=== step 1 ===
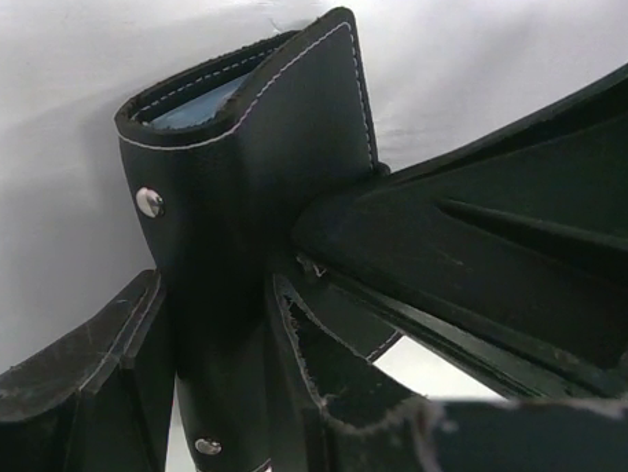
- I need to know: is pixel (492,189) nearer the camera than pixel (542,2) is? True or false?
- True.
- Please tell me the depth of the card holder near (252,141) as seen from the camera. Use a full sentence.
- Along the camera's viewing axis, the card holder near (252,141) is 0.124 metres out.
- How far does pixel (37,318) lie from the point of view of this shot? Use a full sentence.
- From the look of it, pixel (37,318) is 0.142 metres from the camera.
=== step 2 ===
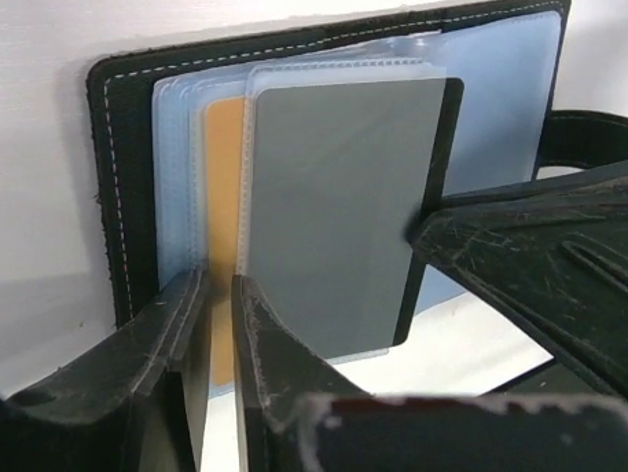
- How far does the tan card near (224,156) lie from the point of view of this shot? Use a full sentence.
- The distance between the camera and the tan card near (224,156) comes out to 0.135 metres.
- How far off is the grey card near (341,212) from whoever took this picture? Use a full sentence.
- The depth of the grey card near (341,212) is 0.158 metres.
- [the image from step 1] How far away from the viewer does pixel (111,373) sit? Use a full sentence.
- Pixel (111,373) lies at roughly 0.080 metres from the camera.
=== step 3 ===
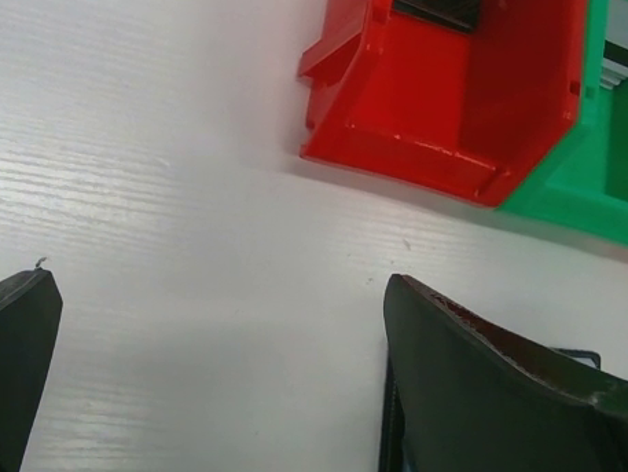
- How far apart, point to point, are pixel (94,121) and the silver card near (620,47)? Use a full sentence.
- Between pixel (94,121) and the silver card near (620,47), the distance is 0.343 metres.
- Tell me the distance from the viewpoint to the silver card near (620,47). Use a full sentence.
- The camera is separated from the silver card near (620,47) by 0.415 metres.
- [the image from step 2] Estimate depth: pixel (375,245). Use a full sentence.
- The z-distance from the camera to pixel (375,245) is 0.169 metres.
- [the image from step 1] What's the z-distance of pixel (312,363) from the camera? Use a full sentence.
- The camera depth at pixel (312,363) is 0.088 metres.
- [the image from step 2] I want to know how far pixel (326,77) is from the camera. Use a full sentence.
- Measured from the camera, pixel (326,77) is 0.139 metres away.
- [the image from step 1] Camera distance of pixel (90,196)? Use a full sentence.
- Pixel (90,196) has a depth from the camera of 0.140 metres.
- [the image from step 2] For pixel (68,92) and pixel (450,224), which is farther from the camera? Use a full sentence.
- Of pixel (68,92) and pixel (450,224), the more remote from the camera is pixel (450,224).
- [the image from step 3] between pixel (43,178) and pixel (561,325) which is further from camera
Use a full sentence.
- Comparing pixel (561,325) and pixel (43,178), the more distant object is pixel (561,325).
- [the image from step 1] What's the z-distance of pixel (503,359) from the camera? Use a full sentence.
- From the lens, pixel (503,359) is about 0.106 metres away.
